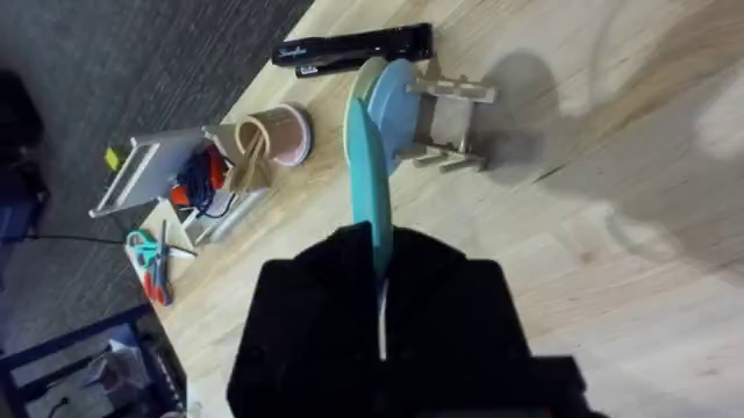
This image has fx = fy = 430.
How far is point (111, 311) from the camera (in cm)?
317.5
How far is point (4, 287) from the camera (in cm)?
447.4
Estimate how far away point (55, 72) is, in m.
3.053
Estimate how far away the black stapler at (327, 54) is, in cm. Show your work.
Physical size ≈ 18.1 cm
Edge pixels: (271, 62), (432, 42)
Size in the image = √((432 - 271)² + (62 - 42)²) = 162 px
Depth = focal length · physical size / size in the image = 430 · 18.1 / 162 = 48.0 cm
